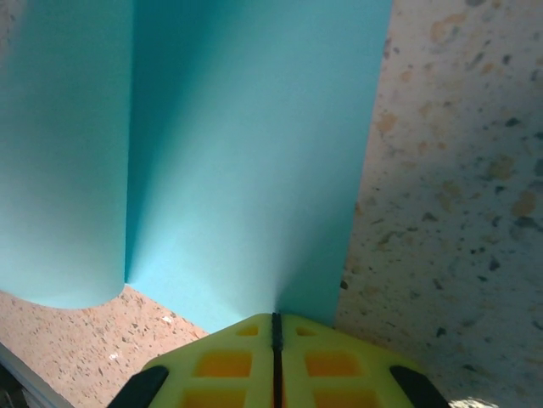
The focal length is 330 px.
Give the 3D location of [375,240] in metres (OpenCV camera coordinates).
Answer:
(0.022, 0.007, 0.070)

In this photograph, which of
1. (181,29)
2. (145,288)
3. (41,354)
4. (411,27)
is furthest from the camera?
(41,354)

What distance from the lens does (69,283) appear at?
111 millimetres

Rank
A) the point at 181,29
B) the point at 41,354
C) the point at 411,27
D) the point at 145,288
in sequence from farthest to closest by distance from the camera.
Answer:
the point at 41,354 → the point at 145,288 → the point at 181,29 → the point at 411,27

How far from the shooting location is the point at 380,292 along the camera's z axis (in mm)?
74

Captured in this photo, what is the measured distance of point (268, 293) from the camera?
3.60 inches

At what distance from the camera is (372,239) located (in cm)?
7.1

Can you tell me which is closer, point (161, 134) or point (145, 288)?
point (161, 134)

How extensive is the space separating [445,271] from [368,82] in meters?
0.04

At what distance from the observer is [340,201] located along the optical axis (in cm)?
7.2

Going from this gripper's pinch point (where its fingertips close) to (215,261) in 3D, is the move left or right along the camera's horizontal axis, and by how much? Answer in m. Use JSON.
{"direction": "left", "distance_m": 0.018}

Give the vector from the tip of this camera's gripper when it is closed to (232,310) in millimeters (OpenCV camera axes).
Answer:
(-14, -3, 8)

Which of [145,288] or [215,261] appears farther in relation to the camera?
[145,288]

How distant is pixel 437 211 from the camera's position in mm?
62

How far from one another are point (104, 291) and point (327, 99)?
107mm

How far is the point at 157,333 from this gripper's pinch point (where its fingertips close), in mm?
65

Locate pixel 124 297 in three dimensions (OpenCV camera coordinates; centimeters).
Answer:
(-6.2, 3.8, 13.9)

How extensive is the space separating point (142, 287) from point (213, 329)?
0.04 m

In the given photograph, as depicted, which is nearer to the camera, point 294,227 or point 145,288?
point 294,227

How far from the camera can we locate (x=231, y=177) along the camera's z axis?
0.08 m

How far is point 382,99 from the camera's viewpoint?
6.1 cm

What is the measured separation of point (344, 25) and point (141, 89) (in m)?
0.06

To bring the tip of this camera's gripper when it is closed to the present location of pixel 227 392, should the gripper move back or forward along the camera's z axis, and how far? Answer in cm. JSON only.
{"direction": "back", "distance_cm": 3.5}

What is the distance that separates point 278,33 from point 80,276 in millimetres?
99

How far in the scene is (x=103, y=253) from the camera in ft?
0.36

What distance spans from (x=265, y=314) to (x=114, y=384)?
14.0 cm

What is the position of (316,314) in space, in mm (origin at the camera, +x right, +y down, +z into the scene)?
(11, 27, 86)
